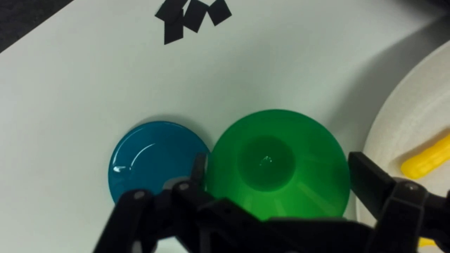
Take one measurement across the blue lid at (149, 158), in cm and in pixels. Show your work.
Physical size ≈ 9.0 cm
Edges: (108, 181), (195, 133)
Size in pixels = sqrt((195 - 108)^2 + (181 - 133)^2) = 99 px
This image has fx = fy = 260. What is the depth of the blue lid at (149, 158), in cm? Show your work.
Depth = focal length * physical size / size in pixels = 260 * 9.0 / 99 = 23.6 cm
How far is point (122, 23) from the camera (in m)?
0.239
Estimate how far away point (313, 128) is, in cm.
15.5
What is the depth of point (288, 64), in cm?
21.6
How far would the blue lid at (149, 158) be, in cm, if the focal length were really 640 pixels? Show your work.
Depth = focal length * physical size / size in pixels = 640 * 9.0 / 99 = 58.2 cm
